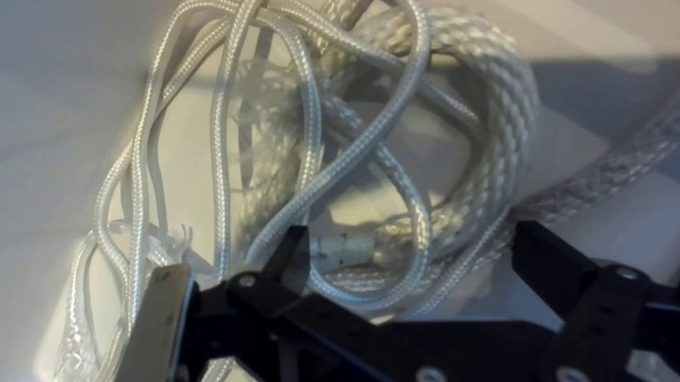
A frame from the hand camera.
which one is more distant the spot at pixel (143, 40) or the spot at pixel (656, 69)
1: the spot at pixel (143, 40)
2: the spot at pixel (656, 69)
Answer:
1: the spot at pixel (143, 40)
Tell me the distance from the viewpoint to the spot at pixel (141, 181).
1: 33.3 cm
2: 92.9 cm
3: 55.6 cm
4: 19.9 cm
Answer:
4: 19.9 cm
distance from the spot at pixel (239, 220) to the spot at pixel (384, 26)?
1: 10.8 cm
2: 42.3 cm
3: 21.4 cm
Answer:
1: 10.8 cm
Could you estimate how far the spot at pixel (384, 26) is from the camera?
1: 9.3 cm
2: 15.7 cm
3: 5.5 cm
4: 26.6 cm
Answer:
2: 15.7 cm
